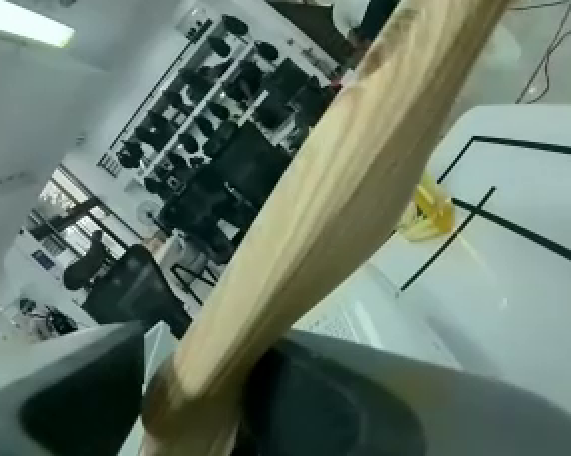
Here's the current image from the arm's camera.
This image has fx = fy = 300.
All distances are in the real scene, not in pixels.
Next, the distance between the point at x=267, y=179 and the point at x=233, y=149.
approx. 0.34 meters
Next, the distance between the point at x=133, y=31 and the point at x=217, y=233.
approx. 2.78 meters
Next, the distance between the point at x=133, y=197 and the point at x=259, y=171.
approx. 5.14 meters
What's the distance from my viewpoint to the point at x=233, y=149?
approx. 2.16 meters
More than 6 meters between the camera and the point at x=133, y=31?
nope
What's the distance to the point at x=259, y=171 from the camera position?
approx. 2.20 meters
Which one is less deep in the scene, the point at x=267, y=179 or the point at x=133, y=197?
the point at x=267, y=179
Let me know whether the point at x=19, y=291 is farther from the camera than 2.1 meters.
yep
